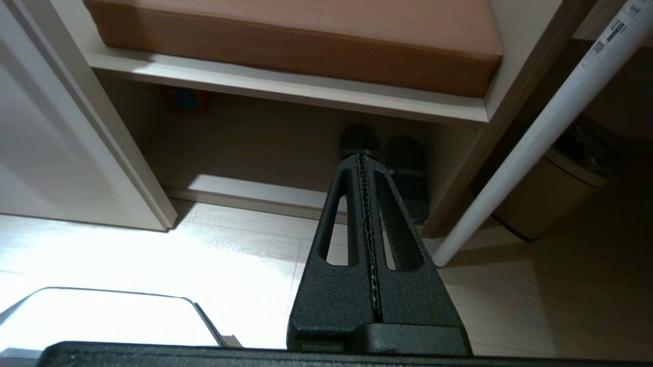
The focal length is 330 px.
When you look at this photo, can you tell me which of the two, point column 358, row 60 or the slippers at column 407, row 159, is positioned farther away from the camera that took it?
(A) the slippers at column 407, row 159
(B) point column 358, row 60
A

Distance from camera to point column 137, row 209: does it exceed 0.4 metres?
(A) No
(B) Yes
B

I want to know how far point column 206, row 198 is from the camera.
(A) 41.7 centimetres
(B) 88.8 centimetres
B

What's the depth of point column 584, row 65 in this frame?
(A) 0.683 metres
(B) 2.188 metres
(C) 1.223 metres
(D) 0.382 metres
D

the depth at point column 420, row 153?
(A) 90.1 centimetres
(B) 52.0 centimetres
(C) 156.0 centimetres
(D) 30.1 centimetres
A

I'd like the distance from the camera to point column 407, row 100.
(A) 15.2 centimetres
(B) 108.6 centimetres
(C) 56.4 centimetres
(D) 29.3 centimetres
C

